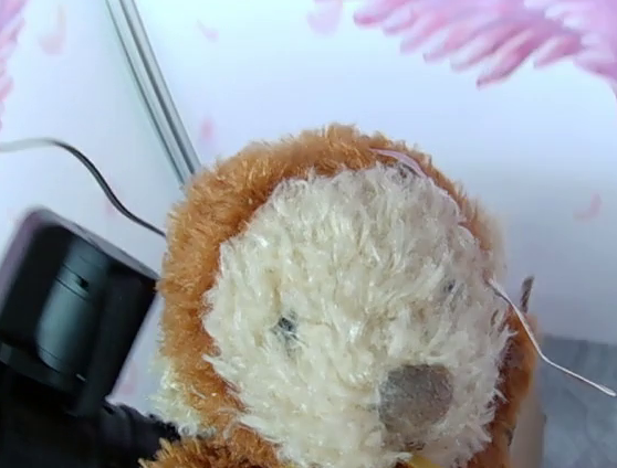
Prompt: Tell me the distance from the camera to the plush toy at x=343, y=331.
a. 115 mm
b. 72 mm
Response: b

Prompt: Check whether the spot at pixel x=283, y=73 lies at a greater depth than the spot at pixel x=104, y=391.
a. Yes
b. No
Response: a

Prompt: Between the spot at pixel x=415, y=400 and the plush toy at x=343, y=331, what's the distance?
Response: 16 mm

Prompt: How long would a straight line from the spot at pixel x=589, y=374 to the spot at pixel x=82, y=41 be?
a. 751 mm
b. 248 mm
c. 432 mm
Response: a

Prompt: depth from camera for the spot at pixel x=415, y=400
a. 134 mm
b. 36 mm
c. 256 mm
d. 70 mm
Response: d

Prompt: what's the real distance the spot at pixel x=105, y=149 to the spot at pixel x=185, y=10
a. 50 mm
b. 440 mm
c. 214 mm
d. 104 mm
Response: c

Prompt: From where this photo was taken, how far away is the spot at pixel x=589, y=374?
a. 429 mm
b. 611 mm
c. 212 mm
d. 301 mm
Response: a

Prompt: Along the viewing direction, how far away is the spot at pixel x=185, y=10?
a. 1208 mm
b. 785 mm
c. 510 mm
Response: c

